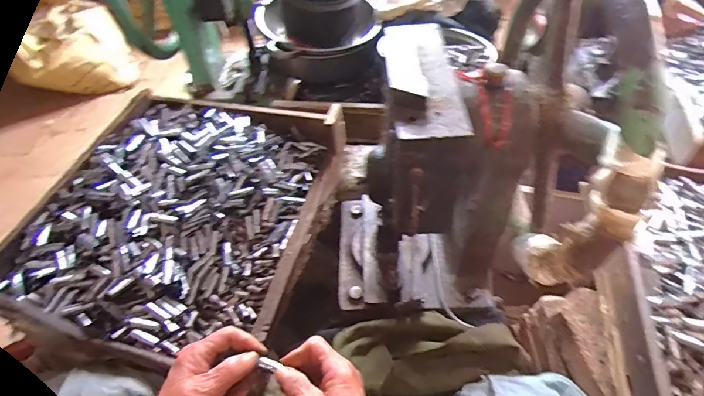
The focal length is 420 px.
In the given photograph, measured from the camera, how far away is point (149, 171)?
2.078 feet

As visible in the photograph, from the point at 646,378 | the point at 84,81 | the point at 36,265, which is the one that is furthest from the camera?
the point at 84,81

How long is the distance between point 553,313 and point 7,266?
78.7cm

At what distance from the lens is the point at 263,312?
1.843ft

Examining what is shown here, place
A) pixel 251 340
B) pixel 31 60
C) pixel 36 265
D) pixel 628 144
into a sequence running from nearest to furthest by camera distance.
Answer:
1. pixel 628 144
2. pixel 251 340
3. pixel 36 265
4. pixel 31 60

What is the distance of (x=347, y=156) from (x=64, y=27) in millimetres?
1231

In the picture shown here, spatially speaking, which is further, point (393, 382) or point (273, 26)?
point (273, 26)

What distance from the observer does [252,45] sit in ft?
3.352

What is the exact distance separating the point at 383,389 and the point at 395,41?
41.9 centimetres

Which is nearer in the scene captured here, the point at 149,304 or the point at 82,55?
the point at 149,304

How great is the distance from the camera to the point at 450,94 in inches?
15.68

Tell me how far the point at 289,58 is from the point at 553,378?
0.770 meters

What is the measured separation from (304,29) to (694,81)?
0.847 m

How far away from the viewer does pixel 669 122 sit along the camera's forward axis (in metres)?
0.831

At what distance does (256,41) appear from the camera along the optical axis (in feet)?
3.359

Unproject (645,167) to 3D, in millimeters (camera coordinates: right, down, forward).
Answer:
(220, -23, 315)

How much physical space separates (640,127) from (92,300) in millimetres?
634

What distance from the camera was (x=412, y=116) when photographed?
1.280 feet

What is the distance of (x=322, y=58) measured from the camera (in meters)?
0.927

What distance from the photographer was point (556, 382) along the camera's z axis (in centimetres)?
57.2

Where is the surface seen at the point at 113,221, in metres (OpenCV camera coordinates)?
(-0.335, 0.032, 0.588)

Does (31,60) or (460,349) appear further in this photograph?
(31,60)

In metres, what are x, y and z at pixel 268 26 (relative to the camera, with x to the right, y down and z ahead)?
(-0.219, -0.449, 1.097)
